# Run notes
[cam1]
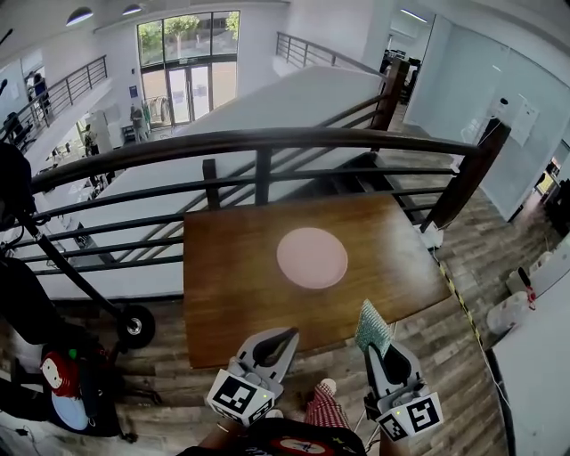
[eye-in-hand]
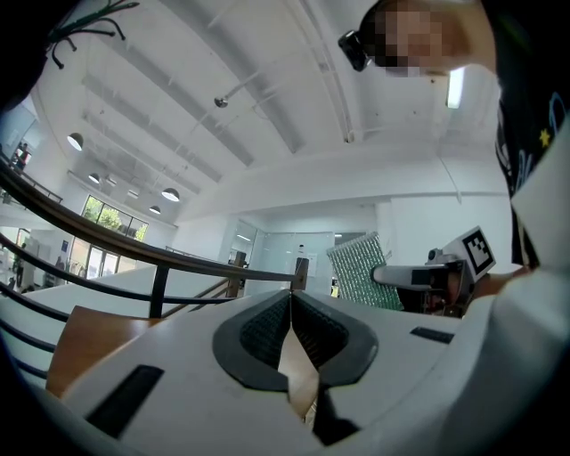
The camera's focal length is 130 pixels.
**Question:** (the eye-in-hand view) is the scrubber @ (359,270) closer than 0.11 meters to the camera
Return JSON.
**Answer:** {"answer": false}

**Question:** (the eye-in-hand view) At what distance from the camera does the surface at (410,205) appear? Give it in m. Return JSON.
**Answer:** {"answer_m": 1.56}

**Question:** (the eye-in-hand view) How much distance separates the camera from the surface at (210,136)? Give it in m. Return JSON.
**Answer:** {"answer_m": 2.86}

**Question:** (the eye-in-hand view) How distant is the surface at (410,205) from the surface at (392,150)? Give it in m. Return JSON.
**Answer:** {"answer_m": 1.15}

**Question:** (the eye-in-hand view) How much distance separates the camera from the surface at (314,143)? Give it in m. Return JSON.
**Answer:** {"answer_m": 2.84}

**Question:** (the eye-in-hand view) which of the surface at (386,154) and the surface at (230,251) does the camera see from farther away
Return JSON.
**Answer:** {"answer": "surface at (230,251)"}

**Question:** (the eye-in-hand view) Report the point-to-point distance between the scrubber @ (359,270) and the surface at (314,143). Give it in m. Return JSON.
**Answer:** {"answer_m": 3.37}

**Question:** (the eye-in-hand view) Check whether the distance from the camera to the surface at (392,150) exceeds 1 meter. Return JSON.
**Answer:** {"answer": true}

